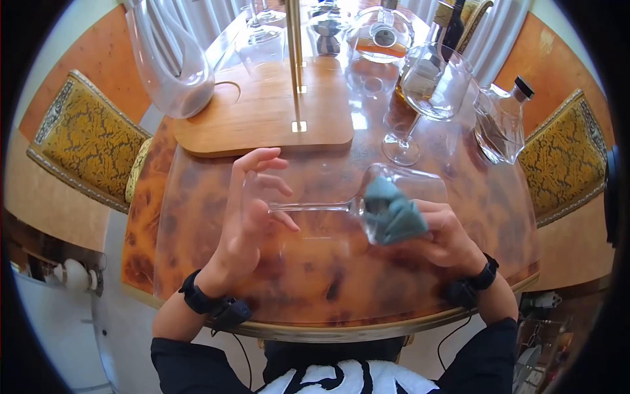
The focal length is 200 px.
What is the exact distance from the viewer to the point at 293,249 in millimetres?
296

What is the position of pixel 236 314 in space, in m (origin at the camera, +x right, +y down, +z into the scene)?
(-0.100, 0.153, 0.218)

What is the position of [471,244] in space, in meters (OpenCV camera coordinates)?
(0.210, 0.064, 0.202)

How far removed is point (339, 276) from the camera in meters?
0.275

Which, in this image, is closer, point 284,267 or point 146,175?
point 284,267

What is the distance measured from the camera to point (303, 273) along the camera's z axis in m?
0.281

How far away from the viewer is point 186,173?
13.70 inches

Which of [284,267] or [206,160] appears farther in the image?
[206,160]

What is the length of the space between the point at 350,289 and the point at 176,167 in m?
0.406

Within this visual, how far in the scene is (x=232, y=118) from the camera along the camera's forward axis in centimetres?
35.6

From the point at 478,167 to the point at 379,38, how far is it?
389 millimetres

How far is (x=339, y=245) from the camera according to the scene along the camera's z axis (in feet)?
0.958

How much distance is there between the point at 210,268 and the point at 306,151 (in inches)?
9.49

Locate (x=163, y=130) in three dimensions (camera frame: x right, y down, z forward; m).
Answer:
(-0.383, -0.170, 0.393)

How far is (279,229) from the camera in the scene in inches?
12.00

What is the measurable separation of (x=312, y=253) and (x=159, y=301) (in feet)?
0.989

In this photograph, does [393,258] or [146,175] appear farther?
[146,175]

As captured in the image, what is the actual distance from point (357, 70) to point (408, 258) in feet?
1.601

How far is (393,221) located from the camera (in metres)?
0.176

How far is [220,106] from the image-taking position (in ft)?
1.221

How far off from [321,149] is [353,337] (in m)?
0.381
